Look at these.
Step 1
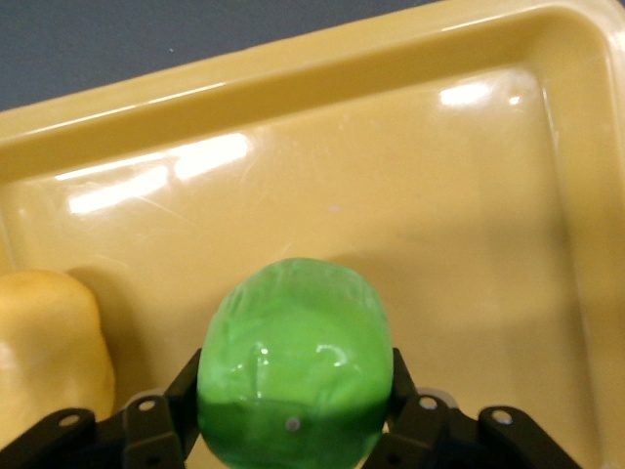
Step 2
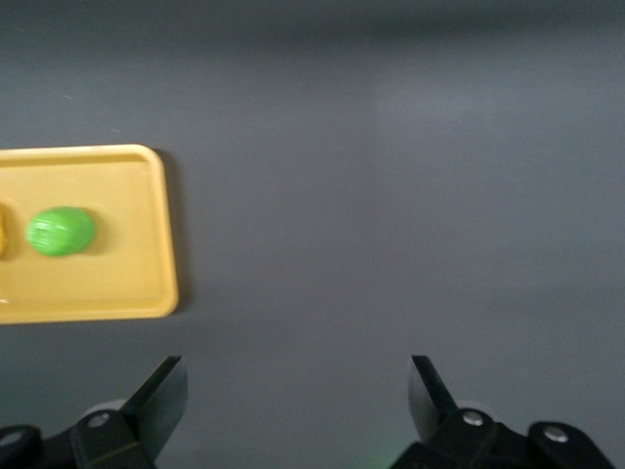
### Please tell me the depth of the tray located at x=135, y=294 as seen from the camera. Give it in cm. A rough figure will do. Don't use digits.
Sixty-one centimetres

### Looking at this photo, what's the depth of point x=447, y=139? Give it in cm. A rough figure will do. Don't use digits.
Fifty-seven centimetres

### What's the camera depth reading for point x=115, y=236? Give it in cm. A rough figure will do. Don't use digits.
Fifty-nine centimetres

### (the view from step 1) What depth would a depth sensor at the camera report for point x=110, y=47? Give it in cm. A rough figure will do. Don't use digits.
Nineteen centimetres

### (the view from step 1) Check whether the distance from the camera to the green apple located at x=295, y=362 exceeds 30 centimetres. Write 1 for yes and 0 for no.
0

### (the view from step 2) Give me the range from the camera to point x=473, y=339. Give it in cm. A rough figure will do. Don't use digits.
Sixty-three centimetres

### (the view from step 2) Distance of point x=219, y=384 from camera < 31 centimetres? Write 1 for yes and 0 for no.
0

